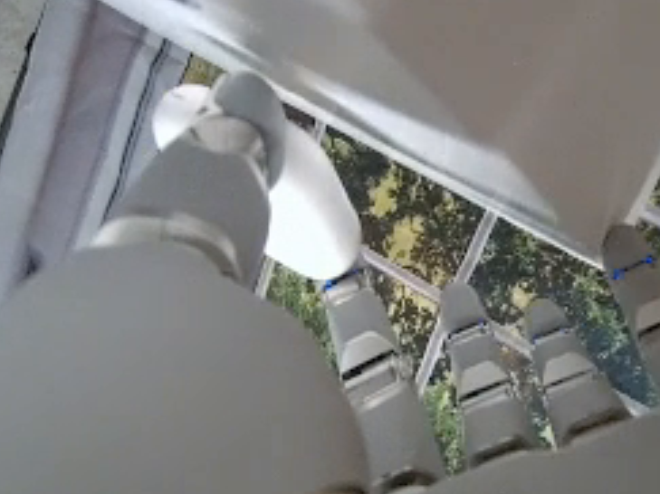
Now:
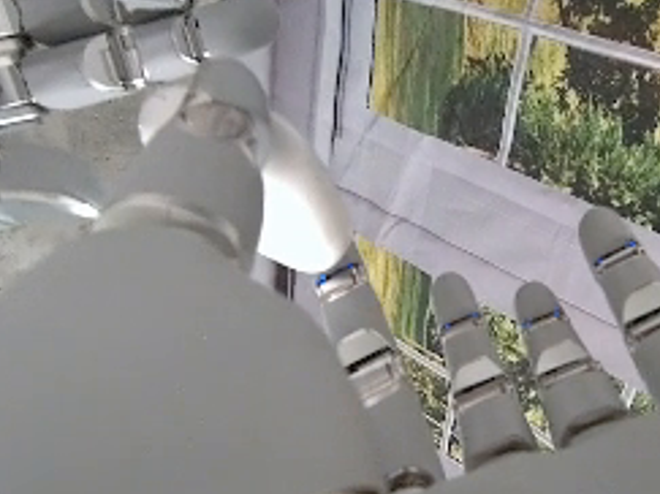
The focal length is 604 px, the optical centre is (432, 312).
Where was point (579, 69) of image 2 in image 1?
hidden
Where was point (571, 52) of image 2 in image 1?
hidden
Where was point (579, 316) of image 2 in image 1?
out of view
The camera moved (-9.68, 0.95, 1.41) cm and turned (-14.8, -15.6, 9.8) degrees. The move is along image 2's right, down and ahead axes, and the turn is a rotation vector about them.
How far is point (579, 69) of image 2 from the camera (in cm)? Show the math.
Same point in image 1: hidden, so can't triangulate
Depth ≈ 54.2 cm
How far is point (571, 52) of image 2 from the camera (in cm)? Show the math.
Same point in image 1: hidden, so can't triangulate
Depth ≈ 54.3 cm
